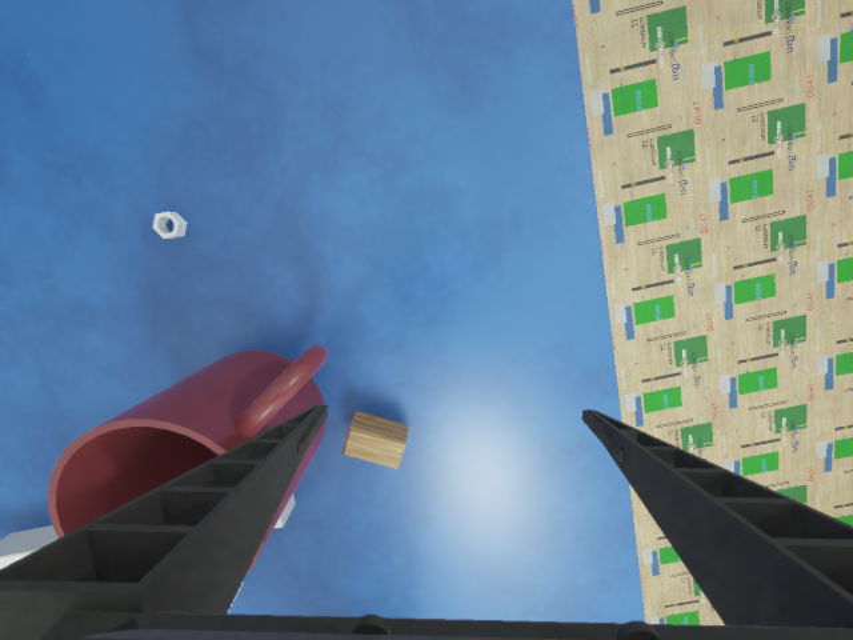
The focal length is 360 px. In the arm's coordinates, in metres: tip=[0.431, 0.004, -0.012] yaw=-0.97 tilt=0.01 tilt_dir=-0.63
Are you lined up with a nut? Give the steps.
Nut: pixel (163, 228)
Where the gripper would land: (445, 354)
Error right in the picture ≈ -0.156 m
Error up in the picture ≈ 0.070 m
Picture right, in the arm's axes = (cos(yaw), sin(yaw)) = (cos(-0.97), sin(-0.97)) = (0.565, -0.825)
Picture up, in the arm's axes = (-sin(yaw), cos(yaw)) = (0.825, 0.565)
Move = error right × picture right + error up × picture up = -0.156 × (0.565, -0.825) + 0.070 × (0.825, 0.565) = (-0.030, 0.168) m
New position = tip + move = (0.431, 0.004) + (-0.030, 0.168) = (0.401, 0.172) m
Length of the move = √((-0.030)² + 0.168²) = 0.171 m
Lined up (within 0.02 m)? 0.171 ≥ 0.02, so no
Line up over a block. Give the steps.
Block: pixel (376, 439)
Where the gripper would land: (445, 354)
Error right in the picture ≈ -0.038 m
Error up in the picture ≈ -0.043 m
Picture right, in the arm's axes = (cos(yaw), sin(yaw)) = (cos(-0.97), sin(-0.97)) = (0.565, -0.825)
Picture up, in the arm's axes = (-sin(yaw), cos(yaw)) = (0.825, 0.565)
Move = error right × picture right + error up × picture up = -0.038 × (0.565, -0.825) + (-0.043) × (0.825, 0.565) = (-0.057, 0.007) m
New position = tip + move = (0.431, 0.004) + (-0.057, 0.007) = (0.374, 0.011) m
Length of the move = √((-0.057)² + 0.007²) = 0.057 m
Lined up already (within 0.02 m)? 0.057 ≥ 0.02, so no
